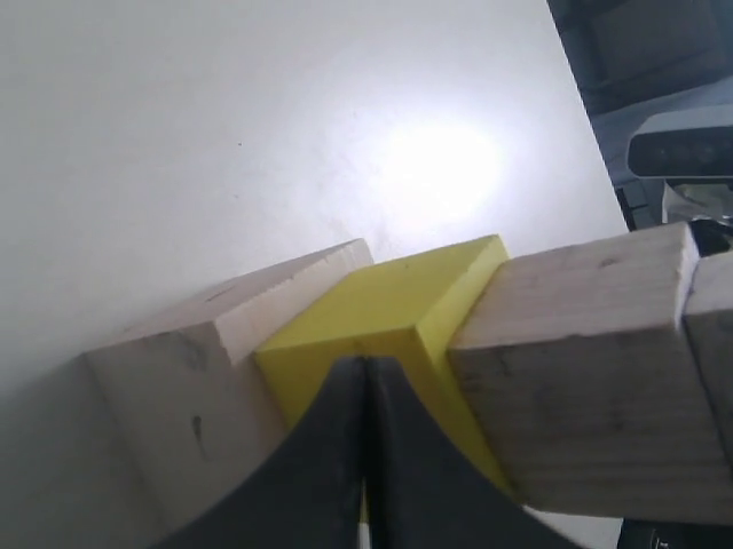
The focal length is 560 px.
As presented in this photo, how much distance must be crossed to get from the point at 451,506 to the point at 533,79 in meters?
0.672

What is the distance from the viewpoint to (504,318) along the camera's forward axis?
0.136m

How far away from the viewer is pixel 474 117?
520mm

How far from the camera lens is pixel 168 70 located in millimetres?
269

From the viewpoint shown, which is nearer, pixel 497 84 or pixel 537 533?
pixel 537 533

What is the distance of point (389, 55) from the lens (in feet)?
1.404

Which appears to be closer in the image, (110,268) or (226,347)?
(226,347)

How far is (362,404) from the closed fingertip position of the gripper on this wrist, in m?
0.024

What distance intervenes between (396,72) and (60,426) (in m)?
0.332

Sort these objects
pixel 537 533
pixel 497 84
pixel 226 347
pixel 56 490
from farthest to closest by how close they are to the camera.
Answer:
pixel 497 84 → pixel 56 490 → pixel 226 347 → pixel 537 533

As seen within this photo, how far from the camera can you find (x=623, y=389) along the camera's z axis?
0.113m

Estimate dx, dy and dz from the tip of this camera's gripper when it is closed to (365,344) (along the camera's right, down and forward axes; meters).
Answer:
(-0.001, -0.008, 0.021)

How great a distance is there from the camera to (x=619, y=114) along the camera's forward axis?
2.207 meters

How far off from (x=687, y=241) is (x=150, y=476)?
0.193 m

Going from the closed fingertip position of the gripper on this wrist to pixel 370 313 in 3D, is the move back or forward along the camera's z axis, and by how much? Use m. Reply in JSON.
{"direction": "forward", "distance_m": 0.033}

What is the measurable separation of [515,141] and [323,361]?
48.5 centimetres

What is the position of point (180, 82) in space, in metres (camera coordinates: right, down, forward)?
(-0.088, -0.080, 0.272)

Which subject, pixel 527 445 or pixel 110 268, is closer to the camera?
pixel 527 445

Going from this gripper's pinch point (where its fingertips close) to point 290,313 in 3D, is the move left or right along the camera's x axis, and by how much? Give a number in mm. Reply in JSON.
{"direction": "left", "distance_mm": 26}

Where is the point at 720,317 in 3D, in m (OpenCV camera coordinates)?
(0.066, 0.013, 0.106)

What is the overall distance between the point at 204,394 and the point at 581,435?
0.108 m

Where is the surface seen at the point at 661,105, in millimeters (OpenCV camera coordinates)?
(1096, -529, 2098)

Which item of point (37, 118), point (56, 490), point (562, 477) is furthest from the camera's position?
point (37, 118)

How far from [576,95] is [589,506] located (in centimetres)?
76.3

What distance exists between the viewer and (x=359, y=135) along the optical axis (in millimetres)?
375

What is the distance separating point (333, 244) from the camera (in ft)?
1.083

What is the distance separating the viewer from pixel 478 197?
19.22 inches
